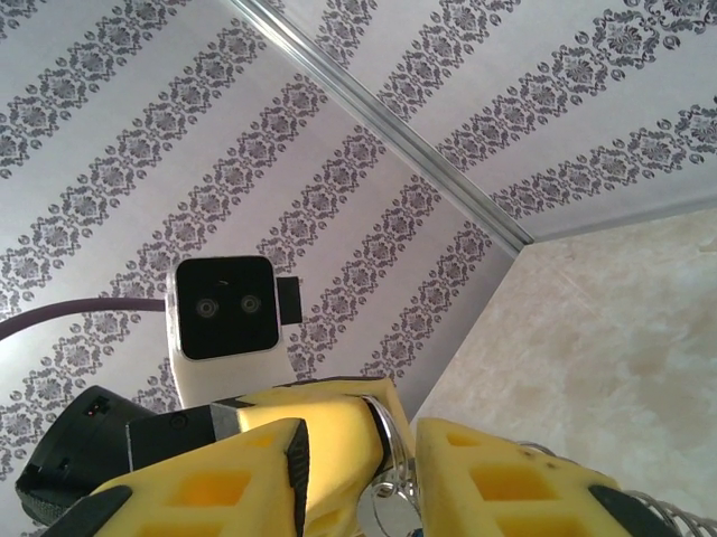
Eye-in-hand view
Between pixel (174, 288) and pixel (585, 490), which is nearer the lens? Answer: Pixel (585, 490)
Let me know the depth of pixel (585, 209). Answer: ~0.670 meters
Work out how far pixel (154, 468) is from the camera's viewpoint. Answer: ~0.070 meters
Give the depth of pixel (602, 333) relative to the camera. Answer: ~0.492 meters
Let me know the depth of pixel (105, 499). Answer: ~0.061 meters
